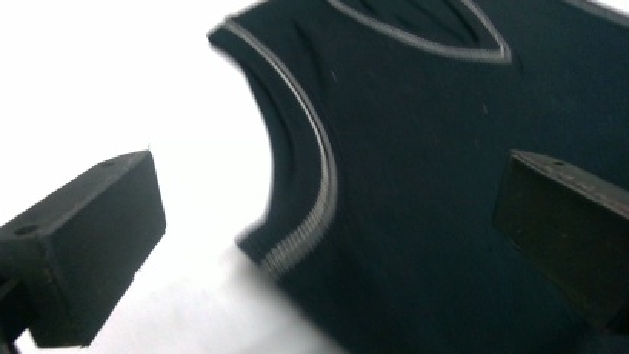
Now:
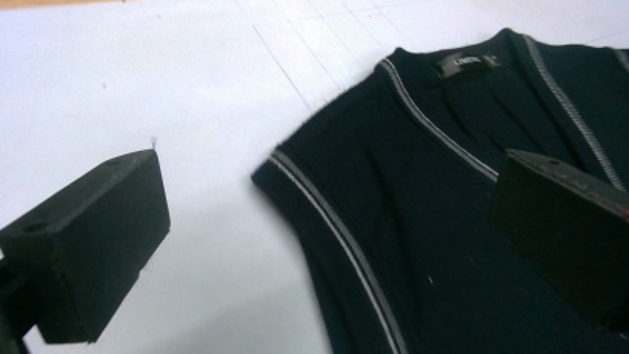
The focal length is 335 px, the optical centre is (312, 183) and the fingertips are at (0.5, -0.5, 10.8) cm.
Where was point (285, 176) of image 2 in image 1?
[237, 35]
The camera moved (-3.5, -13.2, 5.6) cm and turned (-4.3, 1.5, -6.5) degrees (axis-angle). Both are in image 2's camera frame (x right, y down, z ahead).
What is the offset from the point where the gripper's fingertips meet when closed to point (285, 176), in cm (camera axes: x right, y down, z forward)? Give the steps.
Same point in image 1: (237, 35)
Lens distortion: small
Corrected for the turn = (237, 35) rotated by (4.3, -1.5, 6.5) degrees = (244, -6)
Shift in y = -6 − 176 = -182 px
Pixels from centre = -6 − 183 = -189 px
Depth = (focal length × move down − pixels from centre × move ahead) ÷ shift = (335 × (-13.2) − (-189) × 5.6) ÷ (-182) = (-4422 − (-1058.4)) ÷ (-182) = -3363.6 ÷ (-182) = 18.5 cm
Right of the camera = (x − centre x) × depth ÷ focal length = (285 − 312) × 18.5 ÷ 335 = -1.5 cm
Down from the camera = (y − centre y) × depth ÷ focal length = (176 − 183) × 18.5 ÷ 335 = -0.4 cm
Offset = (right, down, depth) − fingertips = (-1.5, -0.4, 18.5) − (0.5, -0.5, 10.8) = (-2.0, 0.1, 7.7) cm
Would closing now pinch that exact spot? no
